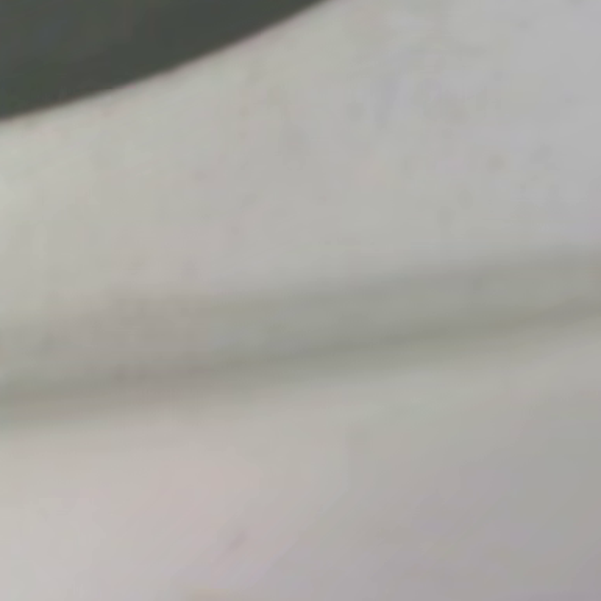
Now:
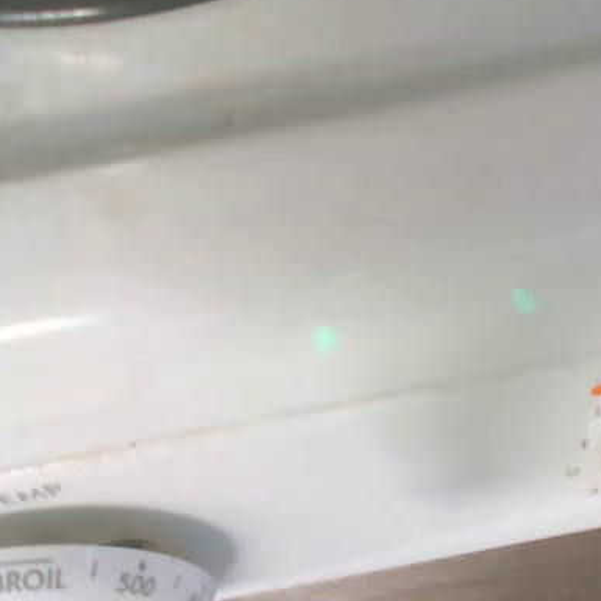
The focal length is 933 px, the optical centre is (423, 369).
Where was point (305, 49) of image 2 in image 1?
[130, 231]
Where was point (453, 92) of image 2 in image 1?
[396, 360]
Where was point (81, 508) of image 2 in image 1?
out of view
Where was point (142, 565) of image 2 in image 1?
out of view
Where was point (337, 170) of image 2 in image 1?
[172, 514]
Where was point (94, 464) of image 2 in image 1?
out of view
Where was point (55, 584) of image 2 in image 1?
out of view
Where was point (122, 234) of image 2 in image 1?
out of view
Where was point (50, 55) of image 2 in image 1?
out of view
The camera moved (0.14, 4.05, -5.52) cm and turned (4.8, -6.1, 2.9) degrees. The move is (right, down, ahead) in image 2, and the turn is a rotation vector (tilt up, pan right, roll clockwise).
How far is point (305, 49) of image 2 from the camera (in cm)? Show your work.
In image 1: (130, 231)
Lens distortion: small
With the camera's turn undone = (130, 231) rotated by (-4.8, 6.1, -2.9) degrees = (234, 325)
Parallax in y = 325 - 49 = 276 px
Pixels from centre = 325 - 369 = -44 px
Depth = (focal length × move down - pixels from centre × move ahead) / parallax = (933 × 4.05 - (-44) × (-5.52)) / 276 = (3778.65 - 242.88) / 276 = 3535.77 / 276 = 12.8 cm
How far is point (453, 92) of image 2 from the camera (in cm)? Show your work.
In image 1: (396, 360)
Lens distortion: small
With the camera's turn undone = (396, 360) rotated by (-4.8, 6.1, -2.9) degrees = (497, 437)
Parallax in y = 437 - 92 = 345 px
Pixels from centre = 437 - 369 = 68 px
Depth = (focal length × move down - pixels from centre × move ahead) / parallax = (933 × 4.05 - 68 × (-5.52)) / 345 = (3778.65 - (-375.36)) / 345 = 4154.01 / 345 = 12.0 cm
